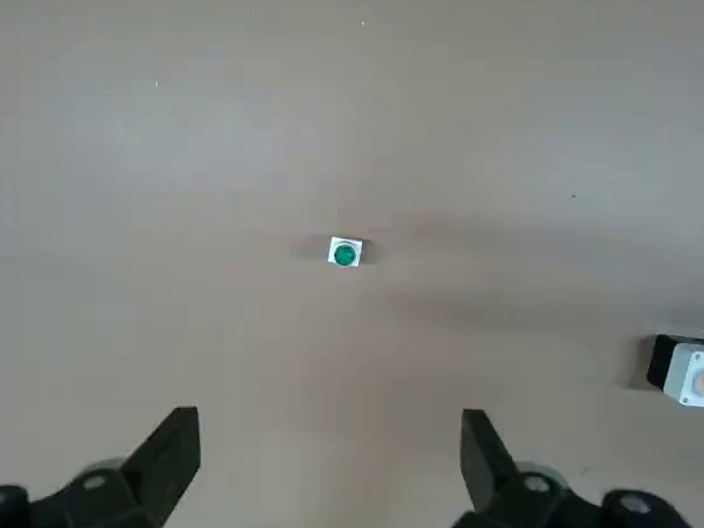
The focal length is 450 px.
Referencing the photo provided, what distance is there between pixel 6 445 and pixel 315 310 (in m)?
0.481

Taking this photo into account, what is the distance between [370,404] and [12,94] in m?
0.597

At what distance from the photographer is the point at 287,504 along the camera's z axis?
2.113 feet

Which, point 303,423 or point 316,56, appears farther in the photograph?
point 303,423

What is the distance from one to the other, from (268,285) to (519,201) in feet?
1.114

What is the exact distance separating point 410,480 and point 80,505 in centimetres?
62.3

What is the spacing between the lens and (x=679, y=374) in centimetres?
55.1

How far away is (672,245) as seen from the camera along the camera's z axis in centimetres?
57.6

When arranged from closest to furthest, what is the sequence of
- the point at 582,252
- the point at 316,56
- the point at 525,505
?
1. the point at 525,505
2. the point at 316,56
3. the point at 582,252

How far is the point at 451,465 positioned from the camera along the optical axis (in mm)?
632

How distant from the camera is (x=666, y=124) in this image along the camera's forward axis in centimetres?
54.9

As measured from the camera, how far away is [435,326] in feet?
1.956

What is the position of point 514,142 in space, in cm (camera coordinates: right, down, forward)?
(20.2, -15.0, 55.4)

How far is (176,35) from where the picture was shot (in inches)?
21.03

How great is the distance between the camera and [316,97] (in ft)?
1.791

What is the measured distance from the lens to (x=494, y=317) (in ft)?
1.947

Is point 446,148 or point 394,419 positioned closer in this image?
point 446,148

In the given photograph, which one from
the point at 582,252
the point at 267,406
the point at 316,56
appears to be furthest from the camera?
the point at 267,406

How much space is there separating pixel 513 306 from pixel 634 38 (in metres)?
0.354

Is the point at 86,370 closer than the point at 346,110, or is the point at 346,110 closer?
the point at 346,110

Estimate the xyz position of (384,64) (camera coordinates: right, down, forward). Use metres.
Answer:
(0.039, -0.240, 0.539)

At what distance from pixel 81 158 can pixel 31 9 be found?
0.567 feet

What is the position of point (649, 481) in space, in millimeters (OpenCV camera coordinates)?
(431, 316, 636)
